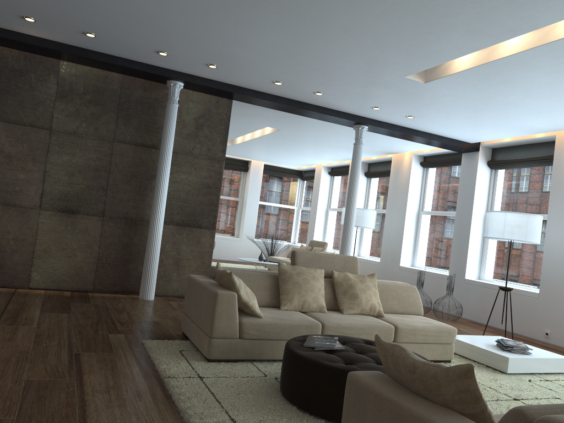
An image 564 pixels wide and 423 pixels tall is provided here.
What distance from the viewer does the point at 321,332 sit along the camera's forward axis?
4.29 meters

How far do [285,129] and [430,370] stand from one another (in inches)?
304

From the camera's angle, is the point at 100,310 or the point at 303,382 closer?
the point at 303,382

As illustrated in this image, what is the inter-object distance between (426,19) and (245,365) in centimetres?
318

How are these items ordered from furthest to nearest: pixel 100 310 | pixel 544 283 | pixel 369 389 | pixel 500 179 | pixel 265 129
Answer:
pixel 265 129, pixel 500 179, pixel 544 283, pixel 100 310, pixel 369 389

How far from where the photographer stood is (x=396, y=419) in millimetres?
1752

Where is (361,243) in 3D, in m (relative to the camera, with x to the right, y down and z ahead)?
(1.95, 0.78, 12.02)

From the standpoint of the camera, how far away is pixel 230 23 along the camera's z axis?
460 centimetres

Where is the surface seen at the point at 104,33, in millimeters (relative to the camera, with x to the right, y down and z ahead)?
(-1912, -1924, 5273)

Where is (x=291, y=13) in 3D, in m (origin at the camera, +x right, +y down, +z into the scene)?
(0.08, -1.71, 4.21)

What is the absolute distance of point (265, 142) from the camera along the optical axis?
1092cm

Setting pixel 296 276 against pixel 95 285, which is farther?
pixel 95 285

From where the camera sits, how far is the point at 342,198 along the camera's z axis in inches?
518

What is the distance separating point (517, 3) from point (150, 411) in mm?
3733

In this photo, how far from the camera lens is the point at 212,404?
301 cm

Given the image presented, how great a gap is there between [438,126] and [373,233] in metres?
4.51

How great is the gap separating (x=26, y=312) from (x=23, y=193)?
5.88 feet

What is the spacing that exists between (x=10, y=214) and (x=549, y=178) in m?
7.67

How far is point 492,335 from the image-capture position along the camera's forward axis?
23.0 ft

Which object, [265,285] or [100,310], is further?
[100,310]

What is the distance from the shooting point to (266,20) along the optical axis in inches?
174

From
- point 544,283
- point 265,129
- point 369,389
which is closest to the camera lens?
point 369,389

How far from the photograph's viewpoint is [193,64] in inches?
235
